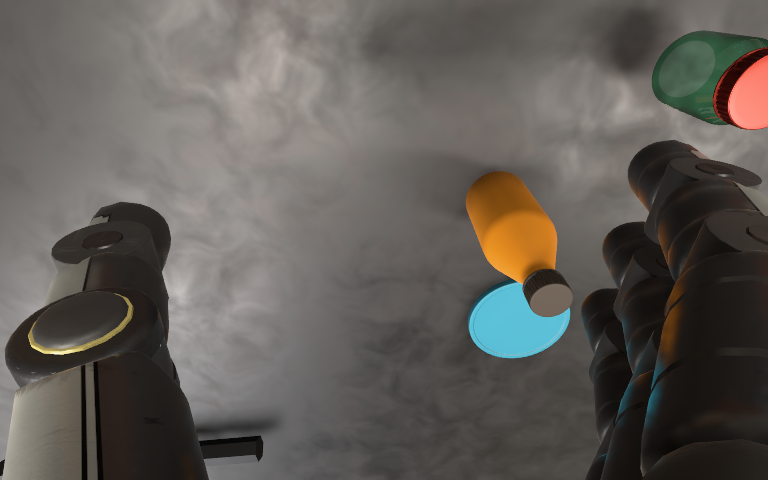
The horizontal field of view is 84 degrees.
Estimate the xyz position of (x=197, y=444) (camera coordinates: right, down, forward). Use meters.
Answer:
(-0.036, 0.039, 0.083)

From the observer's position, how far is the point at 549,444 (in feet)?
2.281

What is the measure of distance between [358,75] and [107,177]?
288 mm

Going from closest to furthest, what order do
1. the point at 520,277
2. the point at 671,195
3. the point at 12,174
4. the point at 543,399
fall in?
the point at 671,195 < the point at 520,277 < the point at 12,174 < the point at 543,399

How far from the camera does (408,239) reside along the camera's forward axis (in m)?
0.497

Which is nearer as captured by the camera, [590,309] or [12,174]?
[590,309]

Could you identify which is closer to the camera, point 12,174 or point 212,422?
point 12,174

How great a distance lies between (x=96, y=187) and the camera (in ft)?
1.512

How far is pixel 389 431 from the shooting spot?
2.213 feet

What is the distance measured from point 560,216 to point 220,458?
0.579 metres

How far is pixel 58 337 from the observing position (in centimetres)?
8.7

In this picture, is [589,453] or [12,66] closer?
[12,66]

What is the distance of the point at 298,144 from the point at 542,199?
269 millimetres

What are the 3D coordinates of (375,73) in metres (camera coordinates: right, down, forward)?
(-0.008, -0.157, 0.405)

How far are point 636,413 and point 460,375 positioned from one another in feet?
1.807

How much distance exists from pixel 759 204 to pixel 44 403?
0.495ft

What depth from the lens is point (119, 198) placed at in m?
0.468

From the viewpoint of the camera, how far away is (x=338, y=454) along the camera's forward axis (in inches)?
27.69

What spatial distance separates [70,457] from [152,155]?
439 millimetres

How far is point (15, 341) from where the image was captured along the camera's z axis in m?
0.089

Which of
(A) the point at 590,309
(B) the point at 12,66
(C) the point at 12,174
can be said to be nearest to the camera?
(A) the point at 590,309

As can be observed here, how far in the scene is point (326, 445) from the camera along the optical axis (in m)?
0.691

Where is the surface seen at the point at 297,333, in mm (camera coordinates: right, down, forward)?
(-115, 124, 569)
